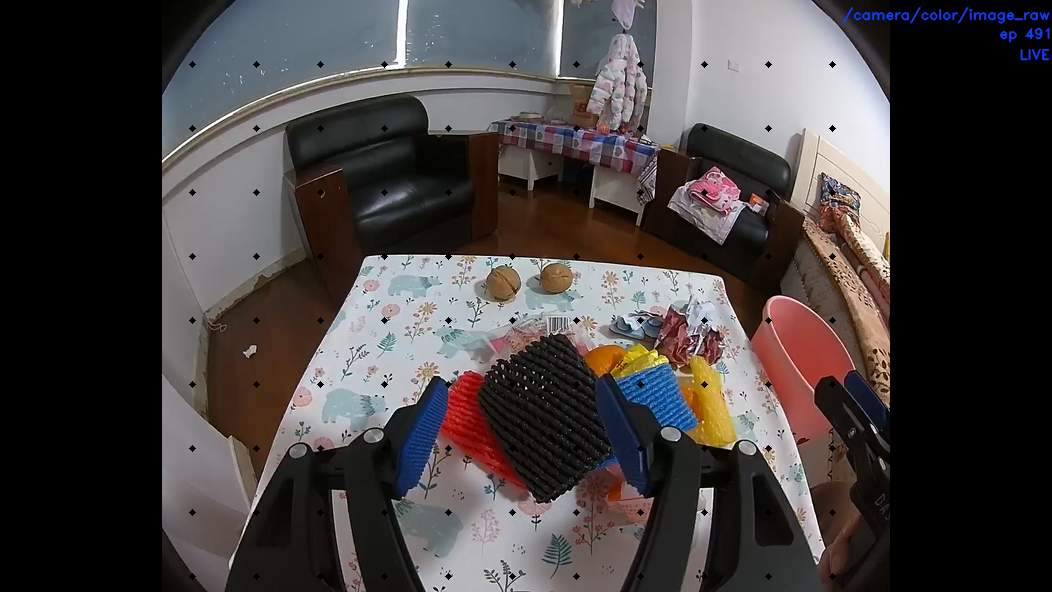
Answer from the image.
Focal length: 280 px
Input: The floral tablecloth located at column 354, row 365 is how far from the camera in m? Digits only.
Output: 0.233
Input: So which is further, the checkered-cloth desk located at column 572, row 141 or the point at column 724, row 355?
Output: checkered-cloth desk located at column 572, row 141
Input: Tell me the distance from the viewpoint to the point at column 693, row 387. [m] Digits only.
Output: 0.197
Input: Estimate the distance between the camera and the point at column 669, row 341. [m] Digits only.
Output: 0.243
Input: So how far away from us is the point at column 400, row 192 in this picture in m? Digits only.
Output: 1.010
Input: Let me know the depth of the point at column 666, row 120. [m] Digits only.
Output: 1.536
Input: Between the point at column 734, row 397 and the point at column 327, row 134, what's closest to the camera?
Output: point at column 734, row 397
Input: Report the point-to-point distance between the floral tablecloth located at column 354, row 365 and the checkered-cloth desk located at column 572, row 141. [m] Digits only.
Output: 1.810
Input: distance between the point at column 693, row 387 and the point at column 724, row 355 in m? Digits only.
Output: 0.111
